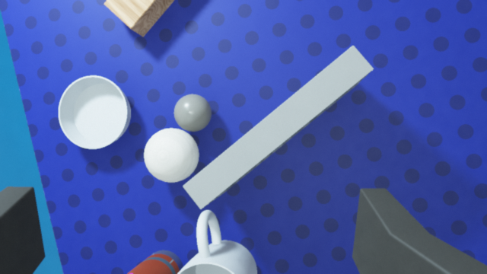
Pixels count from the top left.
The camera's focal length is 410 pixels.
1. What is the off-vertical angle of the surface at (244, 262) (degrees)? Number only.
2
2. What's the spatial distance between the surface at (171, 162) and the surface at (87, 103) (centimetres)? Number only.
14.1
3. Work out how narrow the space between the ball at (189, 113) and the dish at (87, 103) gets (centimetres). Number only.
5.2
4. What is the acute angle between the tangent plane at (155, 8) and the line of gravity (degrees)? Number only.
0
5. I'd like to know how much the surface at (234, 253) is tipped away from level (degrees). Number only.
88
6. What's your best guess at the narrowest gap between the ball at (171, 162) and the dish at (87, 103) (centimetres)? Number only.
3.4
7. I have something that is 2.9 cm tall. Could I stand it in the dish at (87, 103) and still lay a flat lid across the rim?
No
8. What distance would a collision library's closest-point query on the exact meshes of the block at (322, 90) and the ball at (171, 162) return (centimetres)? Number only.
1.4
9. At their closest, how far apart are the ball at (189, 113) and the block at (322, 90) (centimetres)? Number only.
4.2
